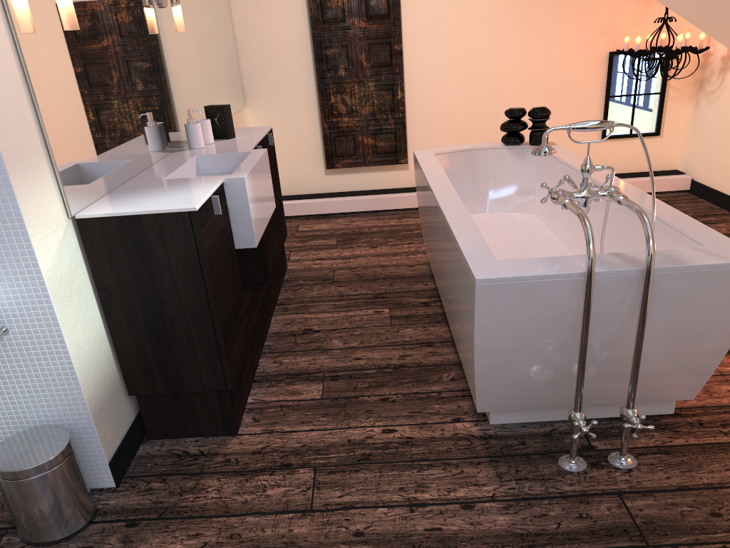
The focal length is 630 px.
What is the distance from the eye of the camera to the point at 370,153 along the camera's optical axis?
16.2ft

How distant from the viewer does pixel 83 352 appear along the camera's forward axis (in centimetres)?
189

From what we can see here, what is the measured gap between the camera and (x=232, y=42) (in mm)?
4504

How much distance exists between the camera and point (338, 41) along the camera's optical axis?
462cm

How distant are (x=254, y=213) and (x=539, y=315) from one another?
1139mm

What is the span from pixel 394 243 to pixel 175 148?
67.0 inches

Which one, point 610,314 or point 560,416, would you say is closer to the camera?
point 610,314

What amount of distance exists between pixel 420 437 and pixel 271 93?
11.3 feet

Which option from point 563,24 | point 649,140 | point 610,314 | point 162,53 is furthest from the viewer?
point 649,140

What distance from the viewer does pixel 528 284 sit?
1.74 m

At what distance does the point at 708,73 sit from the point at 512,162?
6.88ft

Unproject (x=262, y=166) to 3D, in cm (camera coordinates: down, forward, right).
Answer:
(-56, 265, -43)

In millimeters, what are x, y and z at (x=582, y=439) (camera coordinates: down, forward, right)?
(470, 2126, 731)

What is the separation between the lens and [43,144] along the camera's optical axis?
176 centimetres

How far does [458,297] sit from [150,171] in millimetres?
1295

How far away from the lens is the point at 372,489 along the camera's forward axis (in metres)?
1.97

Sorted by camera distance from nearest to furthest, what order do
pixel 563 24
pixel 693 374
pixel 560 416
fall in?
pixel 693 374
pixel 560 416
pixel 563 24

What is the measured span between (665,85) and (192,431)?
437cm

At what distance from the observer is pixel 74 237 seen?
189 cm

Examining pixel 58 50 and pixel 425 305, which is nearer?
pixel 58 50

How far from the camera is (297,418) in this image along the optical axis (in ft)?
7.72

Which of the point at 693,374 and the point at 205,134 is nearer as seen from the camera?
the point at 693,374

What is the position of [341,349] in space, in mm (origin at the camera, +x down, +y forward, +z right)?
(227, 2833, -104)
